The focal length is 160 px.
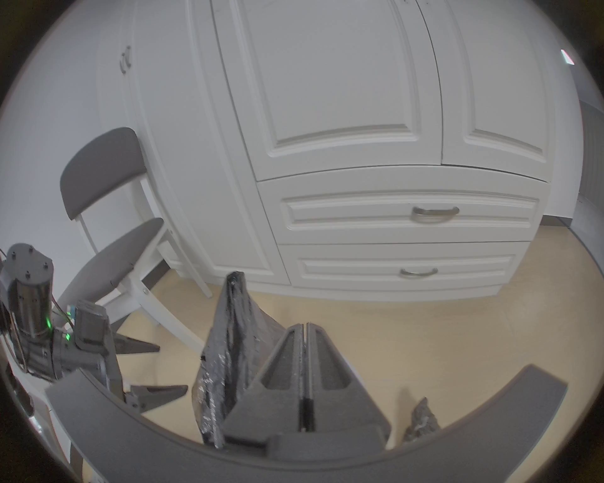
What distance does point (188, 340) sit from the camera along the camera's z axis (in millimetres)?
306

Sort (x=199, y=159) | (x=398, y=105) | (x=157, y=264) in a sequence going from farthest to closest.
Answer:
(x=157, y=264) > (x=199, y=159) > (x=398, y=105)

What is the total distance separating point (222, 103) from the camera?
10.39 inches

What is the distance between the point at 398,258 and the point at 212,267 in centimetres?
68.8

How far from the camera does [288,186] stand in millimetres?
350

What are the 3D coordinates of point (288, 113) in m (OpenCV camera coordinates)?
(-0.025, -0.241, 0.260)

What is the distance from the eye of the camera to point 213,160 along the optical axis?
0.351 meters

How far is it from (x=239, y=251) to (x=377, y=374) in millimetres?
559

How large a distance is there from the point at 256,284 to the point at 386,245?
1.632 ft

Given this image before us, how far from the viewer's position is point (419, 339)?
0.374m

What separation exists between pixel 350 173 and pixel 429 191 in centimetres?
16.9

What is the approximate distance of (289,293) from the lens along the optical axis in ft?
2.021

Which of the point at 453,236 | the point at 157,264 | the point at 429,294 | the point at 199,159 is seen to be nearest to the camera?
the point at 453,236

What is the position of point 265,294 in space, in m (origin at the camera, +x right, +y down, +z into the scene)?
(-0.151, 0.219, 0.656)

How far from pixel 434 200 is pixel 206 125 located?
0.536m

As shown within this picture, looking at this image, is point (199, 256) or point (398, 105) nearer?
point (398, 105)

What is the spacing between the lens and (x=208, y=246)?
56.3 centimetres

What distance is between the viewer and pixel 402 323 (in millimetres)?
433

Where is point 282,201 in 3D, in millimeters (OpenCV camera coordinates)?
(-46, -94, 376)

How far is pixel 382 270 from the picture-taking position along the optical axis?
423 millimetres

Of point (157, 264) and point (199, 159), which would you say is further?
point (157, 264)

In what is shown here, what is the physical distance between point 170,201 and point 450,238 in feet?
2.822

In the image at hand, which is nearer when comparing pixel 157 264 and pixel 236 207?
pixel 236 207
